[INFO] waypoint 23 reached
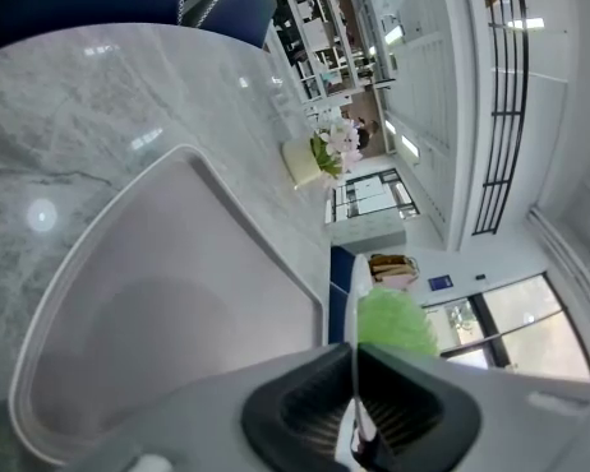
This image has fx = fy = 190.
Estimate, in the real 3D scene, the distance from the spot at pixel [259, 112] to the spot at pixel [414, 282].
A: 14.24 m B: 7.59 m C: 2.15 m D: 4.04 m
D
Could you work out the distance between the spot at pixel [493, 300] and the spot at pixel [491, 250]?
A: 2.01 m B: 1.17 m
B
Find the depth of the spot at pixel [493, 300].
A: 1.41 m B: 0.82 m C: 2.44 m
C
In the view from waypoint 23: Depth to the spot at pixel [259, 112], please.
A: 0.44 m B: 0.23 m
A
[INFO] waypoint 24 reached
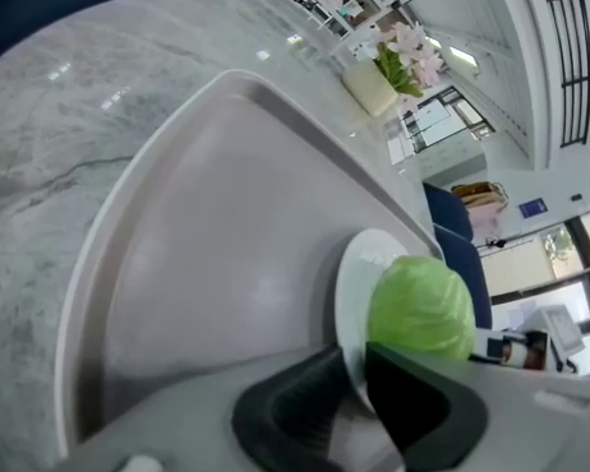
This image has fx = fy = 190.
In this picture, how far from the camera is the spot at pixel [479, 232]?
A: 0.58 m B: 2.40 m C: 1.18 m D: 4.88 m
B
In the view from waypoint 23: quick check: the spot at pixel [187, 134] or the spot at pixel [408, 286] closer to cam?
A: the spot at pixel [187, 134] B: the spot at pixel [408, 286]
A
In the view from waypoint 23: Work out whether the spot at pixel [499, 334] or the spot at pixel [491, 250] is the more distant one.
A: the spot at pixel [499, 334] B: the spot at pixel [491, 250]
B
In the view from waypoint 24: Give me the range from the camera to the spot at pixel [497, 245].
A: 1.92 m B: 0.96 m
A
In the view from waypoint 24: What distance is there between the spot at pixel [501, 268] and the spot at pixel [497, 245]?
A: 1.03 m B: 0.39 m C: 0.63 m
C
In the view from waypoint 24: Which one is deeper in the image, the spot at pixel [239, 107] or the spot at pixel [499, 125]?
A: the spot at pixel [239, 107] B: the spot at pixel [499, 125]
B
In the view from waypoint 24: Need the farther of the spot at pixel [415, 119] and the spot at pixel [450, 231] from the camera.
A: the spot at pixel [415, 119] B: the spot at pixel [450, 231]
A
